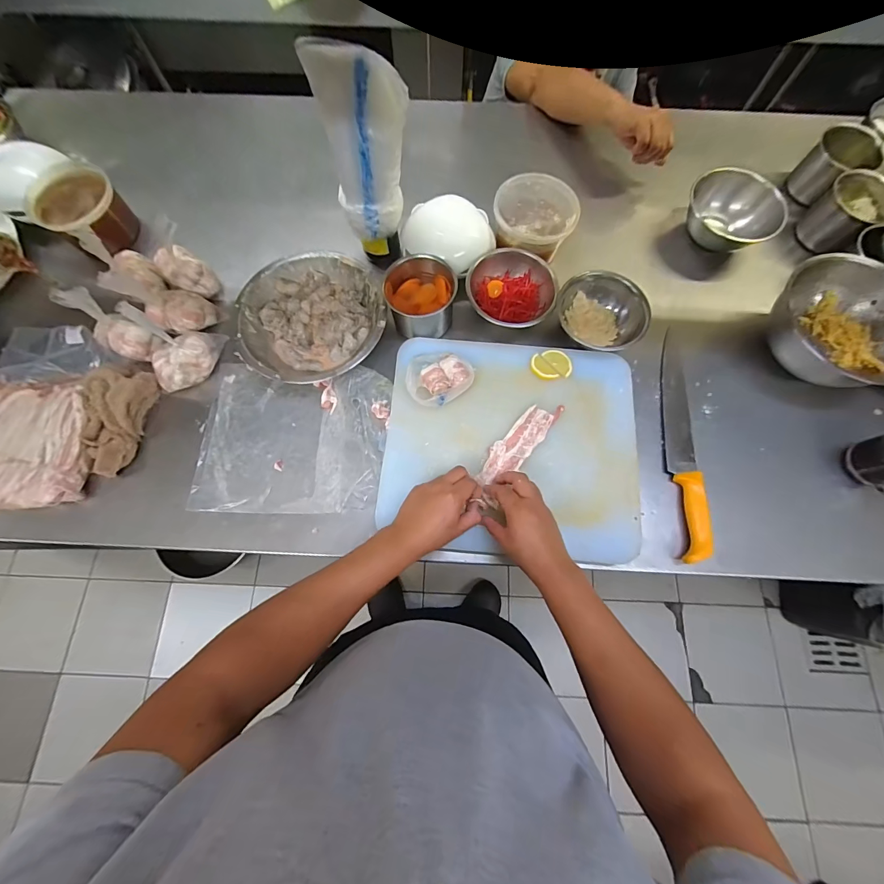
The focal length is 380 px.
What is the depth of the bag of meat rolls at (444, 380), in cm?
60.6
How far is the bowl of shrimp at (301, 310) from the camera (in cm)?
66.0
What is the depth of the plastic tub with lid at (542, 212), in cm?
69.7
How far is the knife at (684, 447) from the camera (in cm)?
62.3
